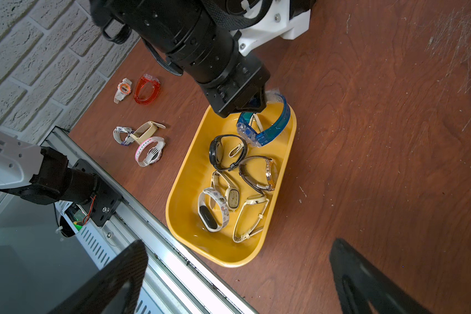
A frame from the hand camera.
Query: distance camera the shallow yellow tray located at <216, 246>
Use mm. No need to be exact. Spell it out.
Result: Two hundred eighty-three millimetres
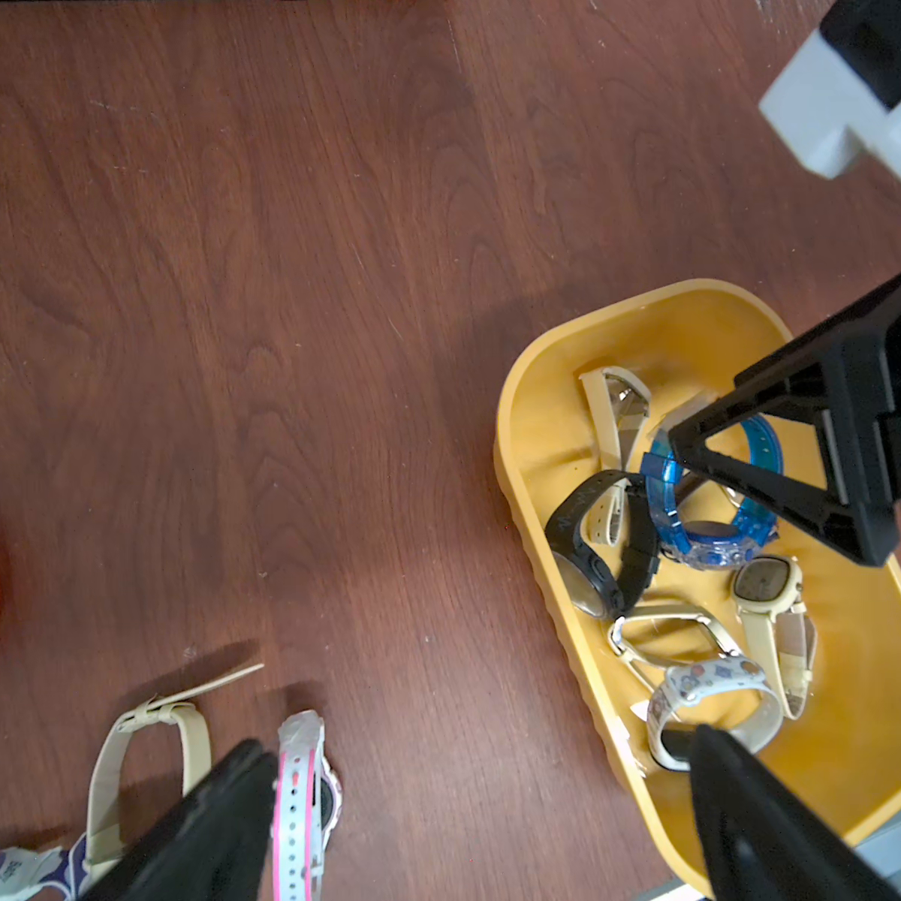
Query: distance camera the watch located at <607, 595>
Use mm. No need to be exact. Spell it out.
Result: Two hundred fifty-four millimetres
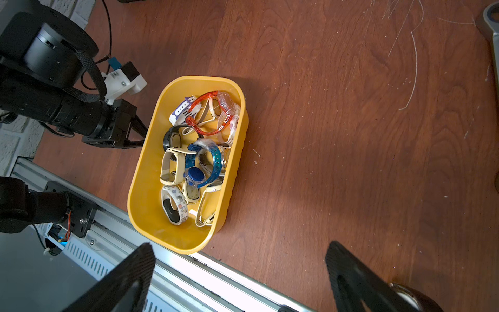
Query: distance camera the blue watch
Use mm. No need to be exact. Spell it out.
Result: Two hundred seventy-five millimetres
